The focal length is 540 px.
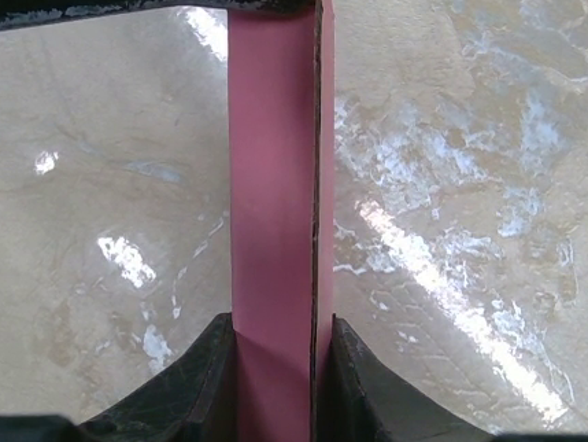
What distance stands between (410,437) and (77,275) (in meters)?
0.177

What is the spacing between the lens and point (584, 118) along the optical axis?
21.0 centimetres

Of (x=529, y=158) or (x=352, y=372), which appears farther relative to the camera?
(x=529, y=158)

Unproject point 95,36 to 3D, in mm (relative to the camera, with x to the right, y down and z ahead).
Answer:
(-80, -74, 222)

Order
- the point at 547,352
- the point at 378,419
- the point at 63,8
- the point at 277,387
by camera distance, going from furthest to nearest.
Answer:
1. the point at 547,352
2. the point at 277,387
3. the point at 63,8
4. the point at 378,419

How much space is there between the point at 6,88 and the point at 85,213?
62 mm

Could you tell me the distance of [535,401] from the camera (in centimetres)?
19.9

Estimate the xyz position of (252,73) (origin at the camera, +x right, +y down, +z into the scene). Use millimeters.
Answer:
(-9, -34, 127)

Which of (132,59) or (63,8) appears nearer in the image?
(63,8)

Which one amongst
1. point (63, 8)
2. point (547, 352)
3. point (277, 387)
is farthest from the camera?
point (547, 352)

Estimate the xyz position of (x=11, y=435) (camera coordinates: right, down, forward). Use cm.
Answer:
(-1.8, 1.3, 3.2)

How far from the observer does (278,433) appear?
0.121m

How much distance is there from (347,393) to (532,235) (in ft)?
0.469

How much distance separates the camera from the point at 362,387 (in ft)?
0.296

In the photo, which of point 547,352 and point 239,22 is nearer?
point 239,22

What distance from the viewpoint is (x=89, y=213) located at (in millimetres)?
215

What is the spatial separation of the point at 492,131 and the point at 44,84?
179mm

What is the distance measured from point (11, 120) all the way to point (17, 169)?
0.020m

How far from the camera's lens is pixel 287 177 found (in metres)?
0.126

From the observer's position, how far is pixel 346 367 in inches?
4.00

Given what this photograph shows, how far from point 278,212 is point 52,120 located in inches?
5.43

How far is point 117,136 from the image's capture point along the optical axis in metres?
0.217

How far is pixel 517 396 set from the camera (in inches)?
7.87
